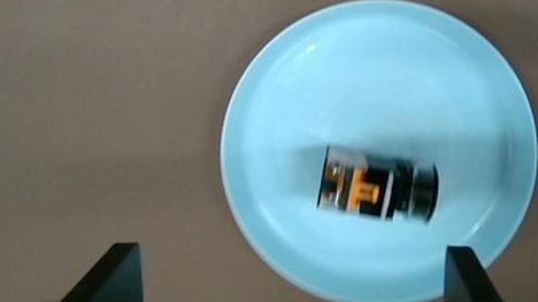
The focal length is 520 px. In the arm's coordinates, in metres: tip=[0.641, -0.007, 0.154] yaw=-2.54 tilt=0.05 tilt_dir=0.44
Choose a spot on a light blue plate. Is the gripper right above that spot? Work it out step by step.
Light blue plate: at (393, 79)
Where the gripper would land: (319, 168)
Offset right in the picture ≈ 0.045 m
Offset up in the picture ≈ 0.049 m
Picture right, in the arm's axes = (cos(yaw), sin(yaw)) = (cos(-2.54), sin(-2.54)) = (-0.824, -0.566)
Picture up, in the arm's axes = (-sin(yaw), cos(yaw)) = (0.566, -0.824)
Move = offset right · picture right + offset up · picture up = 0.045 · (-0.824, -0.566) + 0.049 · (0.566, -0.824) = (-0.009, -0.066) m
Target = tip + move = (0.641, -0.007) + (-0.009, -0.066) = (0.632, -0.073) m
Length of the move = √((-0.009)² + (-0.066)²) = 0.067 m
Lined up (within 0.02 m)? 0.067 ≥ 0.02, so no
